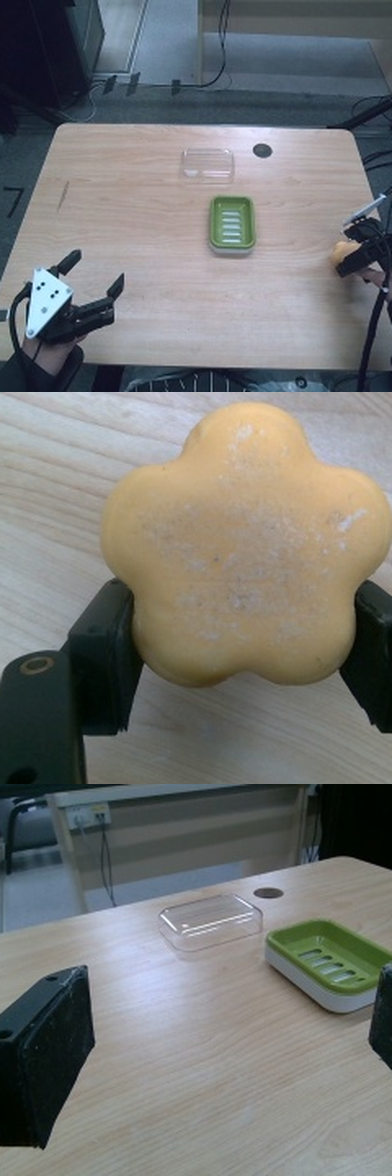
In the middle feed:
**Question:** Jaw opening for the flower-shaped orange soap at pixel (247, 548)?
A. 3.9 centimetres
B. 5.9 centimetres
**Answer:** B.

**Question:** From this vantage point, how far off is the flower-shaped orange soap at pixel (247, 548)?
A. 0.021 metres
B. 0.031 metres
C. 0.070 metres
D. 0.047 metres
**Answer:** C.

